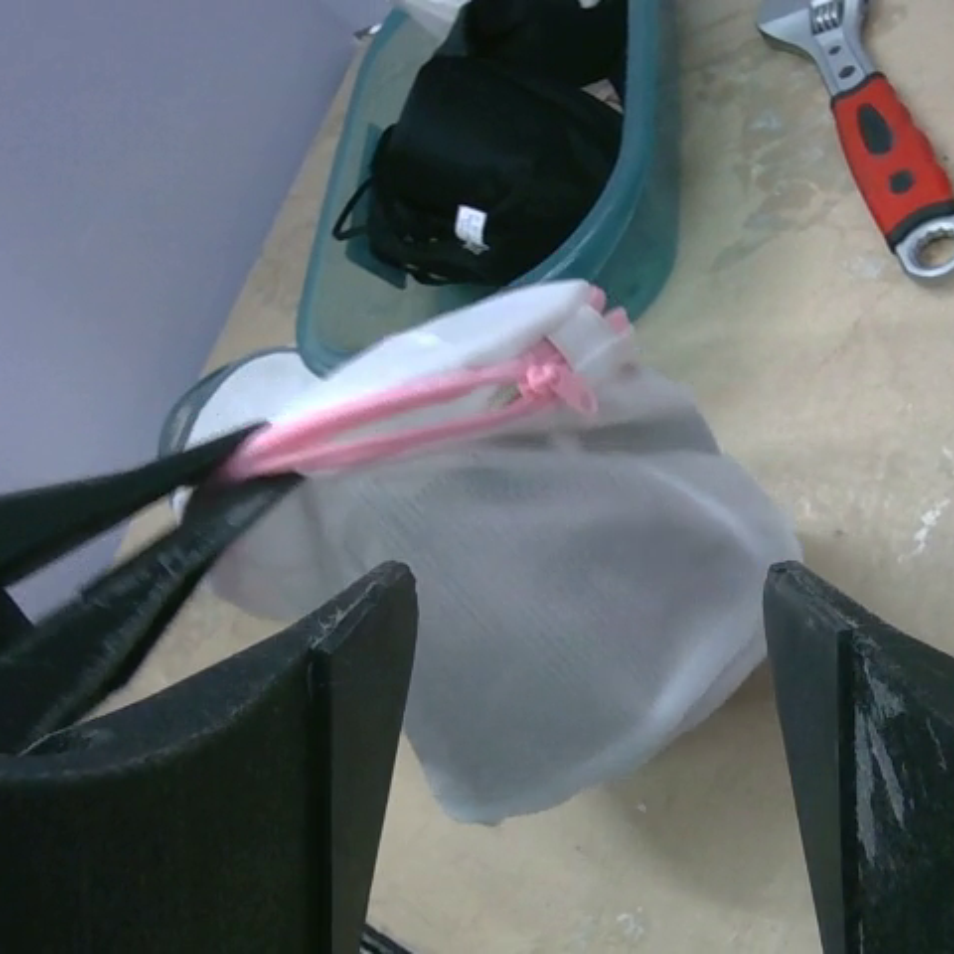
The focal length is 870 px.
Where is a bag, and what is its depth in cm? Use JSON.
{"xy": [515, 466], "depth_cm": 22.9}
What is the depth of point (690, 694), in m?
0.247
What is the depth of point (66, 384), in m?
0.737
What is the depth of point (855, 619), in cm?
11.2
